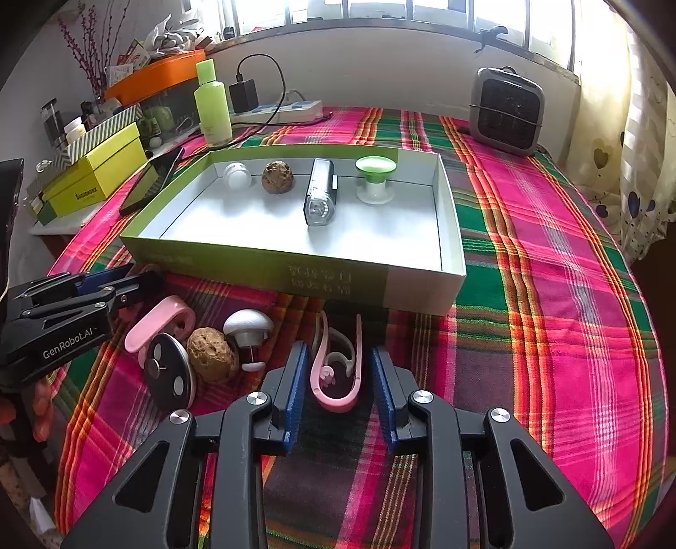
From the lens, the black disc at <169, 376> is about 10 cm away.
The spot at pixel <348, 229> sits 19 cm from the camera.
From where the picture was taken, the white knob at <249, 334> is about 12 cm away.
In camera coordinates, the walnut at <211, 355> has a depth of 10 cm.
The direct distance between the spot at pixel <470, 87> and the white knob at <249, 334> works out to 64 cm.
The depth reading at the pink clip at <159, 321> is 12 cm.
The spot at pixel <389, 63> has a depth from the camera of 41 cm.
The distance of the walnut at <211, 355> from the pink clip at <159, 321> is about 5 cm.
